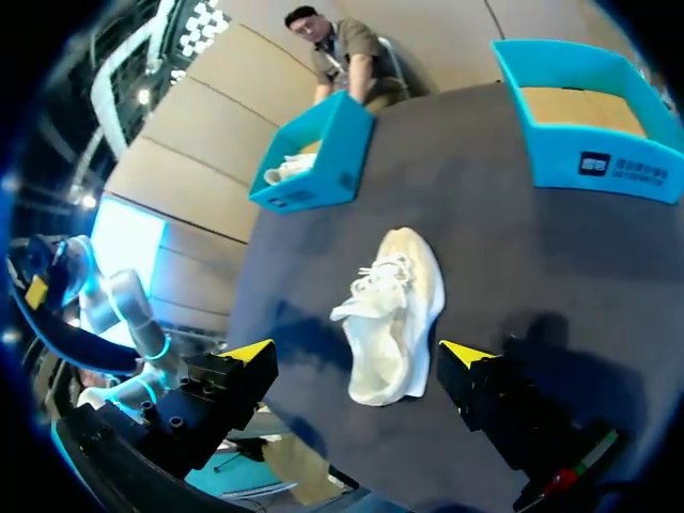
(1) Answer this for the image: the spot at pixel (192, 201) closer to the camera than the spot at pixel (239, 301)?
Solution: Nope.
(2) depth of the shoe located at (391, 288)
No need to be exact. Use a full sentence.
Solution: Looking through the camera, the shoe located at (391, 288) is about 0.30 meters away.
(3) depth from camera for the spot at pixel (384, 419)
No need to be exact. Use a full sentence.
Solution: The distance from the camera to the spot at pixel (384, 419) is 0.34 meters.
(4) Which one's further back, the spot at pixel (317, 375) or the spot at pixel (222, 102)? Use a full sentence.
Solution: Between the spot at pixel (222, 102) and the spot at pixel (317, 375), the one that lies farther from the camera is the spot at pixel (222, 102).
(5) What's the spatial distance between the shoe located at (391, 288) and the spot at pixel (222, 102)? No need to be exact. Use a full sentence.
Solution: Between the shoe located at (391, 288) and the spot at pixel (222, 102), the distance is 2.55 meters.
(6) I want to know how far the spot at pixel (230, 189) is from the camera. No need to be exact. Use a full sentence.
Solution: From the viewpoint of this photo, the spot at pixel (230, 189) is 1.84 meters away.
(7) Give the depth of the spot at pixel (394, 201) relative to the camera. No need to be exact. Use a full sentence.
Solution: The spot at pixel (394, 201) appears at a camera distance of 0.46 meters.
